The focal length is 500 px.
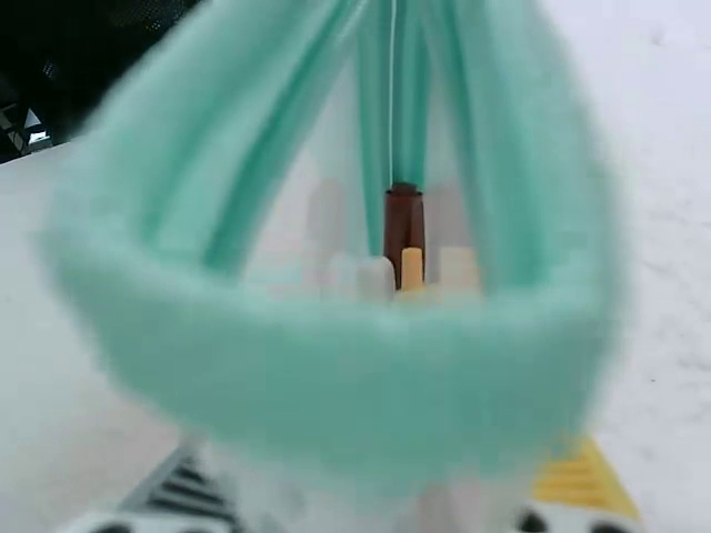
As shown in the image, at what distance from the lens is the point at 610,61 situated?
449 mm

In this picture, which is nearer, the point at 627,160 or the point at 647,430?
the point at 647,430

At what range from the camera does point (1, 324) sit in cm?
30.4

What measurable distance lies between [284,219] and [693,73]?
1.246 ft

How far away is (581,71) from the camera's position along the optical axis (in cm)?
44.1

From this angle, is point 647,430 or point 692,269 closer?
point 647,430

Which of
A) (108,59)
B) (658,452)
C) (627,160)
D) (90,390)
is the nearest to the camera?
(658,452)

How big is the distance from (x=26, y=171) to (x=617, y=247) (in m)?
0.436

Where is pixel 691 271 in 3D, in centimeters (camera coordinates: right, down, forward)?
(19.1, 0.4, 28.6)

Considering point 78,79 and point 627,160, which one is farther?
point 78,79

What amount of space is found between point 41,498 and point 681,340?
0.321m

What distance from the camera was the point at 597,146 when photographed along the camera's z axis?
36.3cm

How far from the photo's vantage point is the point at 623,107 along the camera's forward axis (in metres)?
0.402

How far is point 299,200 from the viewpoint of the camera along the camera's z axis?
1.015ft

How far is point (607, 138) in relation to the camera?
37.4 cm

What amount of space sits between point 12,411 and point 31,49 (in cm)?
39.9

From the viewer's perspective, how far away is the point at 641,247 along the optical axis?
0.991 ft

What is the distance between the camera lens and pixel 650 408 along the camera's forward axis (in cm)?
23.5

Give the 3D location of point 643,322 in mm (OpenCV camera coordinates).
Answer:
(152, 30, 266)

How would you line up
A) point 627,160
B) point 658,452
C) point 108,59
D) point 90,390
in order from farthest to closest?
1. point 108,59
2. point 627,160
3. point 90,390
4. point 658,452

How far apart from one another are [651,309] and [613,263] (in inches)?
1.34

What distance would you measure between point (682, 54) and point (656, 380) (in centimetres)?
35.1

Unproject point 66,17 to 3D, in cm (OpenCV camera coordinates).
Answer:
(-27.4, -23.5, 47.5)
